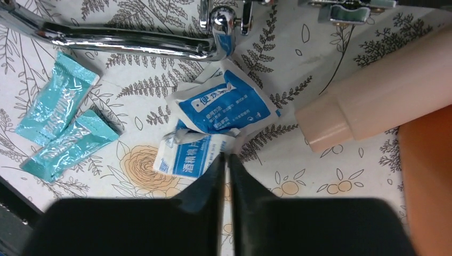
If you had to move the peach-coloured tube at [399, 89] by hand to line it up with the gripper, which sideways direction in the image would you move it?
Left.
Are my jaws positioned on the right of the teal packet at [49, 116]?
Yes.
